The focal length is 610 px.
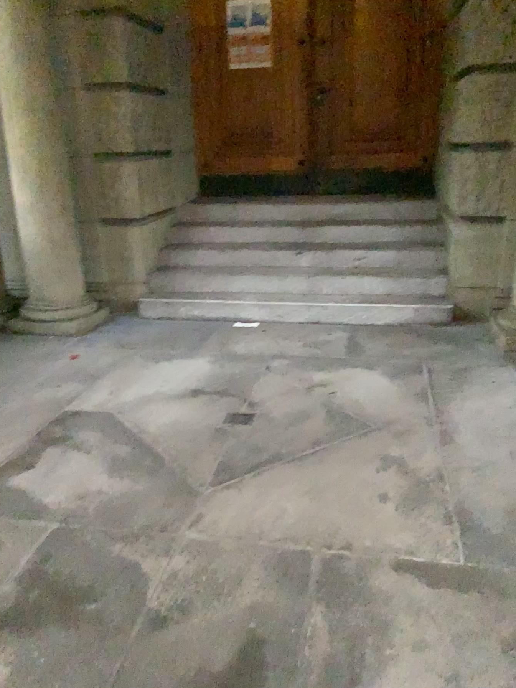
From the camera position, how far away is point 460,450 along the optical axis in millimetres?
2813

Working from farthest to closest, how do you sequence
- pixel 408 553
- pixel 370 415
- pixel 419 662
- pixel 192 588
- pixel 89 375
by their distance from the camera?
pixel 89 375
pixel 370 415
pixel 408 553
pixel 192 588
pixel 419 662

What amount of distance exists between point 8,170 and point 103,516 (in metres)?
2.96

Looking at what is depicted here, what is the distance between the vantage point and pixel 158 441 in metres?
2.97

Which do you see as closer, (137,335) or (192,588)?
(192,588)

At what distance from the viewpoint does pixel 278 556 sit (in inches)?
83.9

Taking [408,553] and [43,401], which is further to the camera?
[43,401]

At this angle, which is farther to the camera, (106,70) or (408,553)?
(106,70)

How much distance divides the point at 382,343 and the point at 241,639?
9.09 ft

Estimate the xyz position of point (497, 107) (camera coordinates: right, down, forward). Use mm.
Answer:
(1642, -1619, 4163)

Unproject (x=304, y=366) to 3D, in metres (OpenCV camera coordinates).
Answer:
(0.30, 0.14, 3.87)

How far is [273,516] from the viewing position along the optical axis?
2.36 m

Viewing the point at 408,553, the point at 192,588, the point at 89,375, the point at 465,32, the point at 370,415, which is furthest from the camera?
the point at 465,32

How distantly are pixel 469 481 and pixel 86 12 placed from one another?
4.21 meters

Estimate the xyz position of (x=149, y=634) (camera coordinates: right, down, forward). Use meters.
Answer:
(-0.32, 0.85, 1.80)

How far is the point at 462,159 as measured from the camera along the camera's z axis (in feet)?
14.5

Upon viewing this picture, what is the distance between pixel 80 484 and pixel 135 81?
134 inches

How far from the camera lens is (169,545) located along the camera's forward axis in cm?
220

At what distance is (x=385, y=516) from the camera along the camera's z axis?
7.66 feet

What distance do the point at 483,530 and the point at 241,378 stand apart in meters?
1.82

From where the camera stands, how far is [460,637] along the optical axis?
1758 millimetres

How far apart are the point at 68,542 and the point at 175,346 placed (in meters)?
2.18

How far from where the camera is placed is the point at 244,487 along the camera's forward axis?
256cm
